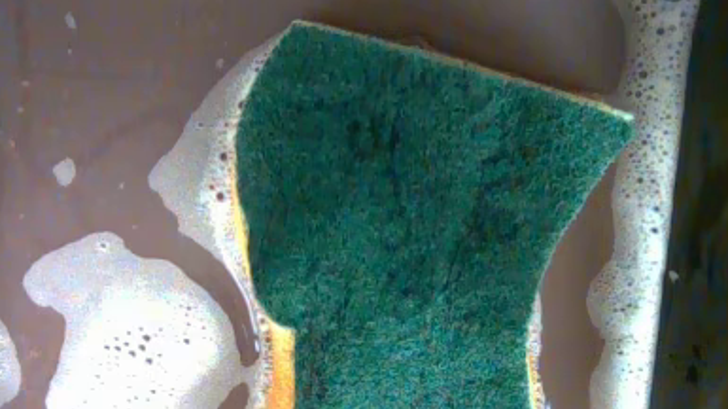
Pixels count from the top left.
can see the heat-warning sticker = No
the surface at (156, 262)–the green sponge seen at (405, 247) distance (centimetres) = 6
